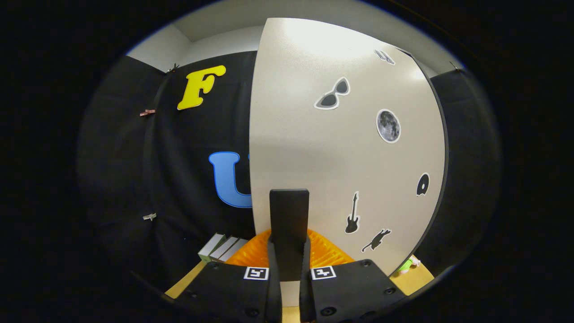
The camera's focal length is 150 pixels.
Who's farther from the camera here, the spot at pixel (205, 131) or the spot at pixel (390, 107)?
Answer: the spot at pixel (205, 131)
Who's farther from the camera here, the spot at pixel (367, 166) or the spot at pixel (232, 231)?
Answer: the spot at pixel (232, 231)
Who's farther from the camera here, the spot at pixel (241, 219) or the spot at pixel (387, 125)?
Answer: the spot at pixel (241, 219)
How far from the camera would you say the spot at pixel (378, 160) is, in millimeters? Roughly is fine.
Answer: ~164 mm
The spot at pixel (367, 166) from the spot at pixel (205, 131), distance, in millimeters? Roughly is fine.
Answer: ~699 mm
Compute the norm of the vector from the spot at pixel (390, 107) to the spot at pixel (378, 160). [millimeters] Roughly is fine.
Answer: ~92 mm
